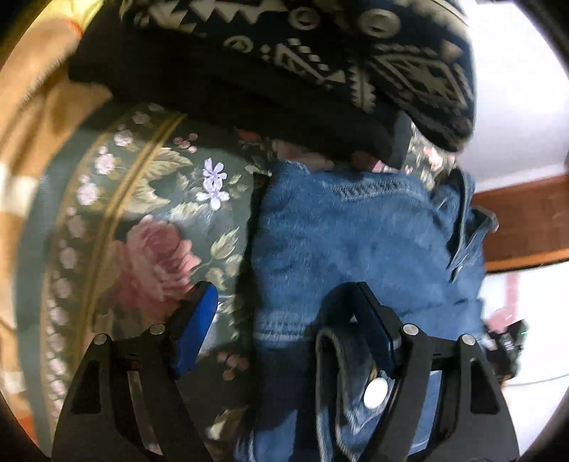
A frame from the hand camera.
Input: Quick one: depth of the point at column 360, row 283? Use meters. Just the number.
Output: 0.106
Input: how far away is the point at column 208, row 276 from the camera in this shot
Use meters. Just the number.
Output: 0.099
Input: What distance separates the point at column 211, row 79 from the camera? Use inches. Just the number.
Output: 3.2
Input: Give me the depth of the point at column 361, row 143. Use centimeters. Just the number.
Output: 12.0
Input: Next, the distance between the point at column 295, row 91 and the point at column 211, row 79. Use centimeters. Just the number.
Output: 4.1
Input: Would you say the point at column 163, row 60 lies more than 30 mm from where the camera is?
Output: Yes.
